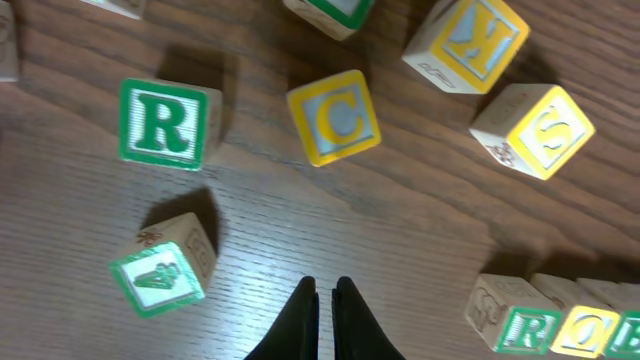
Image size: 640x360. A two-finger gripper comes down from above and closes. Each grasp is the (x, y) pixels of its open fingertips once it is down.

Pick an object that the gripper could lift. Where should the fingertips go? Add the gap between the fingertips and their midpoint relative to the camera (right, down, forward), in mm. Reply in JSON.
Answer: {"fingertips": [[117, 108], [244, 130]], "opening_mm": 53, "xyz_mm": [-60, -26, 138]}

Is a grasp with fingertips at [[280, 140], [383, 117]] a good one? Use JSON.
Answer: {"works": true}

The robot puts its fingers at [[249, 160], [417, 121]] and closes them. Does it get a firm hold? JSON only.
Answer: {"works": true}

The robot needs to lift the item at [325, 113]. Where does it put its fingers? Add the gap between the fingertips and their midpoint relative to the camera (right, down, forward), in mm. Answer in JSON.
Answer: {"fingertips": [[272, 133], [383, 94]], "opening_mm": 52, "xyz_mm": [2, -29, 144]}

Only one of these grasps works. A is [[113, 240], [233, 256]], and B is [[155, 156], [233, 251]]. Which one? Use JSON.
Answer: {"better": "A", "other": "slips"}

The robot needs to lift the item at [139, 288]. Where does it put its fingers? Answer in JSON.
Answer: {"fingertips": [[140, 184], [204, 313]]}

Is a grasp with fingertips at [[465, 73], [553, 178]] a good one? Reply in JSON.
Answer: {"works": false, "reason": "blocked"}

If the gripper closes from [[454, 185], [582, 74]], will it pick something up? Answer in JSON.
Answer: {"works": true}

